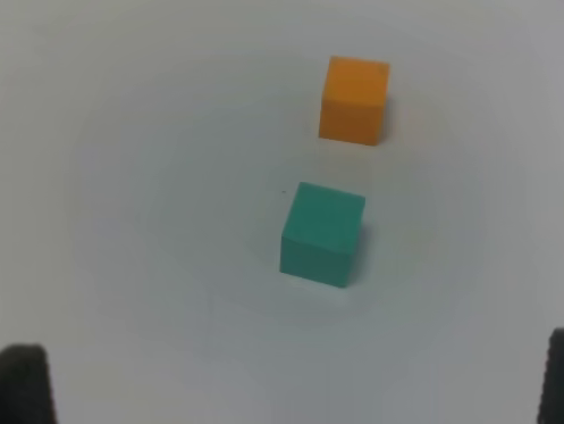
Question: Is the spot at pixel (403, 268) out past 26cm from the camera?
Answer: Yep.

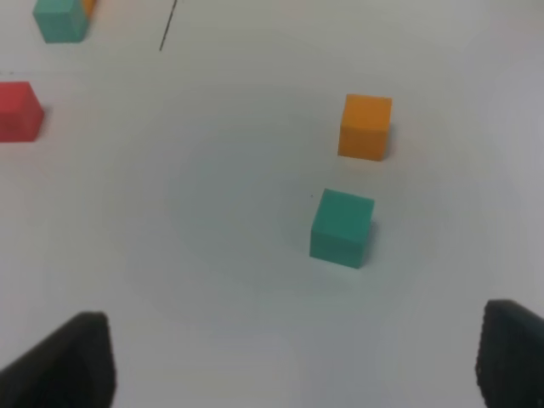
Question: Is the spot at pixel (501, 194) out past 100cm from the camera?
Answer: Nope.

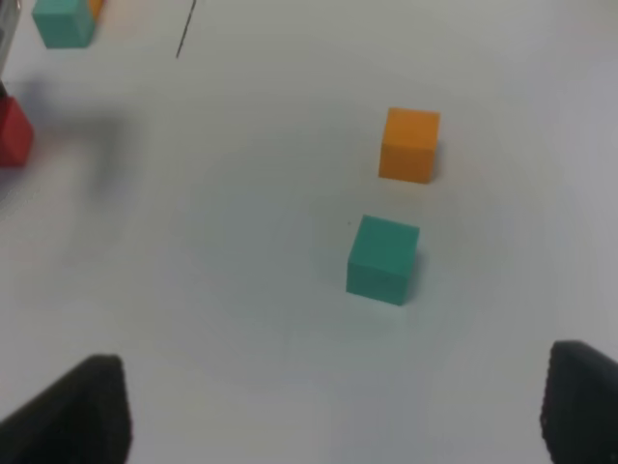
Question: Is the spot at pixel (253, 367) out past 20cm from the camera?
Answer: Yep.

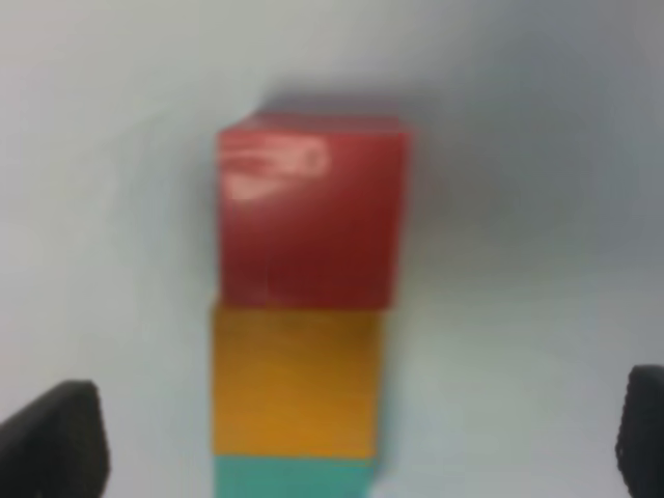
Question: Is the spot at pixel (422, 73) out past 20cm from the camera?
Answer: Nope.

